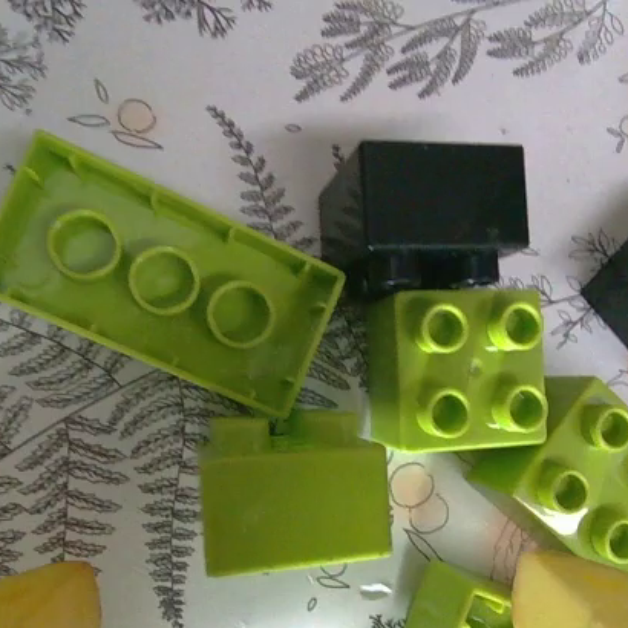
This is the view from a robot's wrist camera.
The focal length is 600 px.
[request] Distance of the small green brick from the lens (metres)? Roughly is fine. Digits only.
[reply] 0.10
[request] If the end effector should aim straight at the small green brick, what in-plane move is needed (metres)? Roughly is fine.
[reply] left 0.00, then up 0.01
